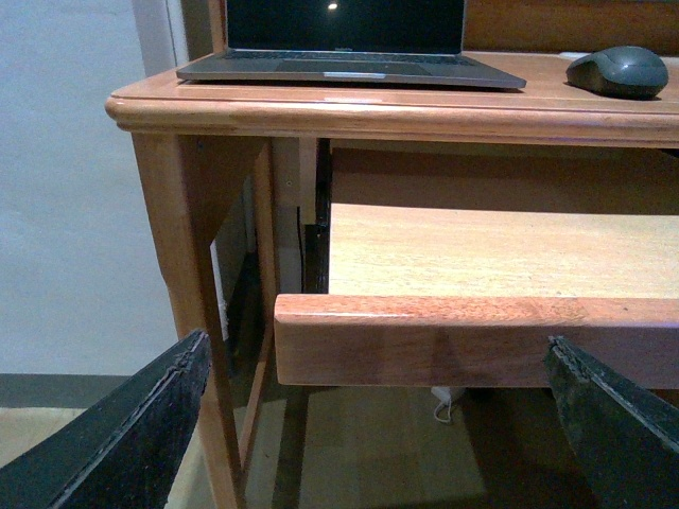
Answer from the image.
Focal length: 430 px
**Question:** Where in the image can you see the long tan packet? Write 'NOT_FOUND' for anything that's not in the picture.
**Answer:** NOT_FOUND

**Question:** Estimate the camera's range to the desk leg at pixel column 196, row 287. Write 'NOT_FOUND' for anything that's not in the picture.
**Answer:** 403 millimetres.

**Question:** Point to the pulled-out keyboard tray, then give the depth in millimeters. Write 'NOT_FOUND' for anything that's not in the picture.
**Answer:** column 477, row 339, 205 millimetres

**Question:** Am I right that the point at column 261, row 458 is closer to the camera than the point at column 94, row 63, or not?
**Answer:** No.

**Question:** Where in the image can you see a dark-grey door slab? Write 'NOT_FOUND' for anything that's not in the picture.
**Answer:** NOT_FOUND

